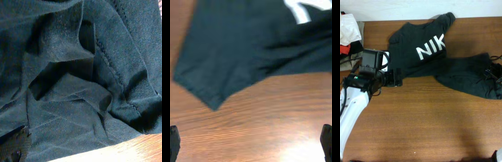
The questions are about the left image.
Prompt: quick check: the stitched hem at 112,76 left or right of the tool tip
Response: right

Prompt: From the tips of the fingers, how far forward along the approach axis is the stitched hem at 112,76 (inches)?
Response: 1.2

